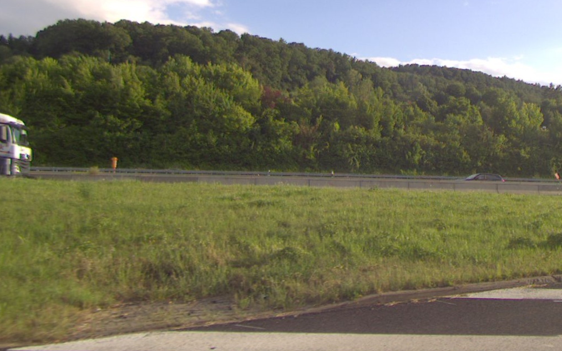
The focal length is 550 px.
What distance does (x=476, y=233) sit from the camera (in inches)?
355

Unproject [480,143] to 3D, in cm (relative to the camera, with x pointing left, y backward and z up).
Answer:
(-2805, -7371, 429)

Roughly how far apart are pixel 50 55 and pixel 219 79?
2088cm

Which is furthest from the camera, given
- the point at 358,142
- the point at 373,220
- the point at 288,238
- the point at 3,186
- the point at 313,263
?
the point at 358,142

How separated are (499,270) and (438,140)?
69.3 m

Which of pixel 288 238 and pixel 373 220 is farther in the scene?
pixel 373 220

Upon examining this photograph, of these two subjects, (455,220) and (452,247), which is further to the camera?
(455,220)

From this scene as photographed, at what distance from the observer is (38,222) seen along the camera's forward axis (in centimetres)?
869

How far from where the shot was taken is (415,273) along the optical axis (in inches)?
240

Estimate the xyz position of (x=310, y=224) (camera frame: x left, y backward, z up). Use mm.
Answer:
(-508, -9233, -794)

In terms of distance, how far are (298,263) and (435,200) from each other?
22.4 ft

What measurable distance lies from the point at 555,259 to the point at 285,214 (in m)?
4.69

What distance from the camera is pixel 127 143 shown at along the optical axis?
218 ft

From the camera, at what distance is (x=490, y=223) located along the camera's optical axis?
9830 millimetres

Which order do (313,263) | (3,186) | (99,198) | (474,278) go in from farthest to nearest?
(3,186) → (99,198) → (313,263) → (474,278)

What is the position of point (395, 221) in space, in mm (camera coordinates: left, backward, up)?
(-2061, -9610, -793)

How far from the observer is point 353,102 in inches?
2949

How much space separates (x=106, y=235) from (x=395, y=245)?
413 cm

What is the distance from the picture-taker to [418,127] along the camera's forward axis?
7456 cm

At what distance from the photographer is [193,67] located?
7456 centimetres

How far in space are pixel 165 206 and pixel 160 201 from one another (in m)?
0.46

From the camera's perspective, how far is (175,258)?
7572 millimetres

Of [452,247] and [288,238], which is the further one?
[288,238]
